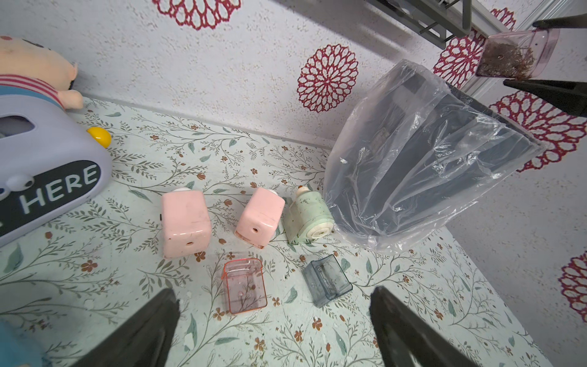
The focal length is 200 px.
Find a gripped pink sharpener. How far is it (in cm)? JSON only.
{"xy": [261, 214], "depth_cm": 28.9}
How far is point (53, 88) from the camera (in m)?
0.311
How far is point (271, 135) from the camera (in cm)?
59.5
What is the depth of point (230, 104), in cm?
53.1
